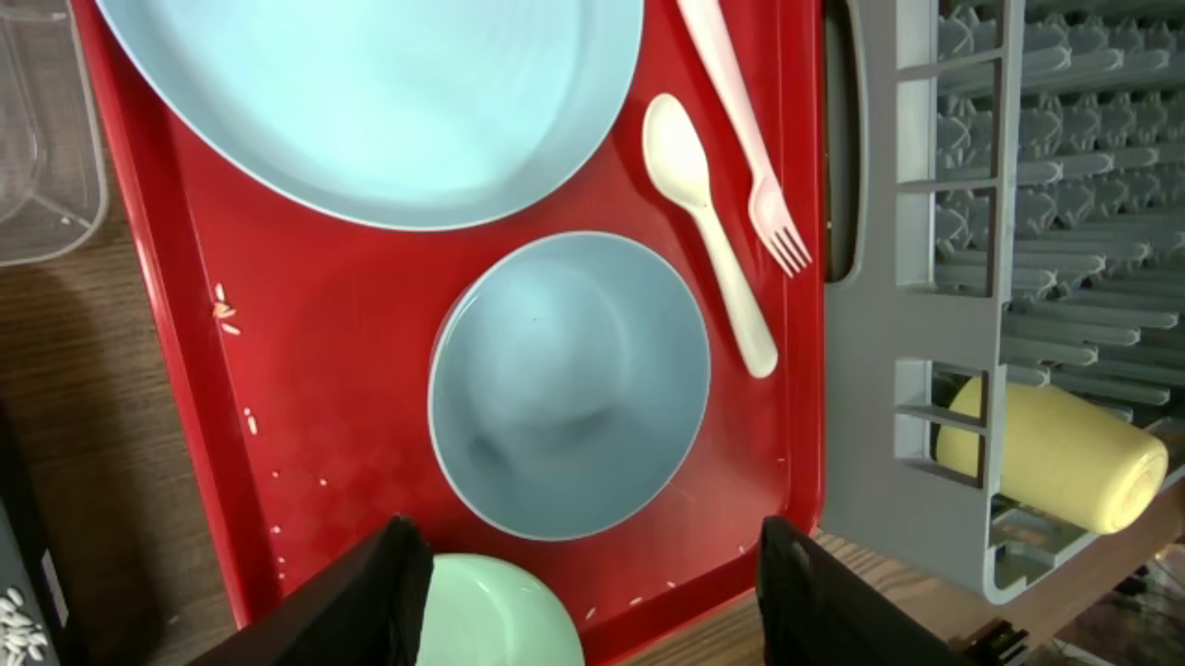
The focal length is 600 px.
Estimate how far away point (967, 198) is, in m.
0.29
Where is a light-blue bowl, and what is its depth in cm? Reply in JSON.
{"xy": [569, 363], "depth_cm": 27.3}
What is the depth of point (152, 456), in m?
0.20
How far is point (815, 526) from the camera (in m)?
0.36
